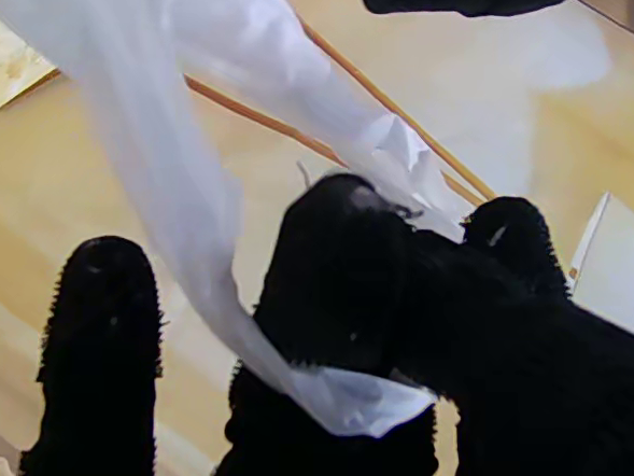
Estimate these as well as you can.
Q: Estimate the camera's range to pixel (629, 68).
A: 59.8 centimeters
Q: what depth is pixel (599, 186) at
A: 53.2 centimeters
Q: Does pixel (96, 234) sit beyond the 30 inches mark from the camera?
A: no
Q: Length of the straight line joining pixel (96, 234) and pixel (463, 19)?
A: 41.2 centimeters
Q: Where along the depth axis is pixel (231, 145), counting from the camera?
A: 49.3 centimeters
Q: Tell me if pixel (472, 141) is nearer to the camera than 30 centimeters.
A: no
